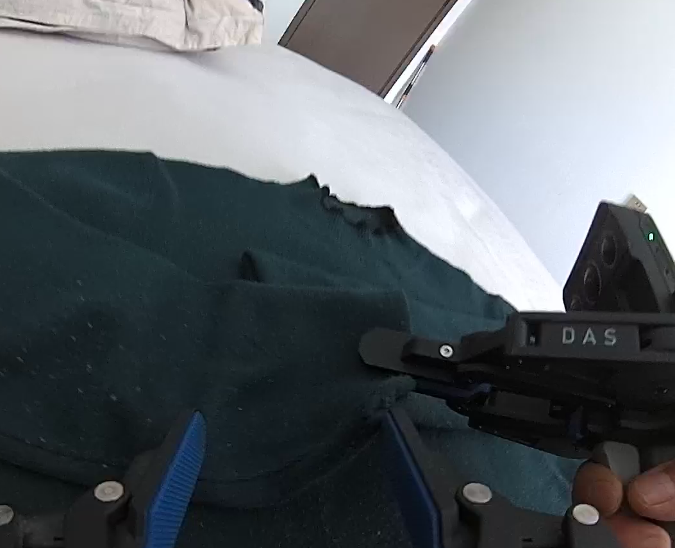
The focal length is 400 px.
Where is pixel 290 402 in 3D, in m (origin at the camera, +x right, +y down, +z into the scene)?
(-0.021, 0.058, 0.170)

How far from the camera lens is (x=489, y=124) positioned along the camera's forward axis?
6.400 feet

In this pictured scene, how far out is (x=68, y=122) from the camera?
24.5 centimetres

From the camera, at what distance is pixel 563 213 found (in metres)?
1.504

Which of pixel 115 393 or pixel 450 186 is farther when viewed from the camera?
pixel 450 186

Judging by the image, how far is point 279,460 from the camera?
5.89 inches

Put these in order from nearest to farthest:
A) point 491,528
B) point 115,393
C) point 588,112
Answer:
point 491,528 < point 115,393 < point 588,112

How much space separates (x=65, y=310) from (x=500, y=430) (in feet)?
0.722

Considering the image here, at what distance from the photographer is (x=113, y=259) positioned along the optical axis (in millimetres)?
167

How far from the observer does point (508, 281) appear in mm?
574

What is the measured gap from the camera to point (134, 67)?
396 millimetres

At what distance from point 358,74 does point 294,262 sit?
9.071 feet

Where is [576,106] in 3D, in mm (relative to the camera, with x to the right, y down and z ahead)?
(1156, -817, 1506)

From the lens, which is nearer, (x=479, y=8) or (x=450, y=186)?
(x=450, y=186)

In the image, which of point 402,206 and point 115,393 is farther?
point 402,206

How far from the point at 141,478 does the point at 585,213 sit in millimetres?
1766

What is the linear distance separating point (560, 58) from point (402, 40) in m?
1.226

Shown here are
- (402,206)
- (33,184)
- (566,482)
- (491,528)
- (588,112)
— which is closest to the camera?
(491,528)

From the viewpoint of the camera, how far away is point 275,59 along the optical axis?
86.2 cm

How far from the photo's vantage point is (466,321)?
34.3cm

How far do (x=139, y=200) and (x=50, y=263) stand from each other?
75 millimetres

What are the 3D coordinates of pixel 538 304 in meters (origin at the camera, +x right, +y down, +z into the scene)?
(0.334, 0.043, 0.588)

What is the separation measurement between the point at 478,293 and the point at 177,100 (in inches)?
15.46
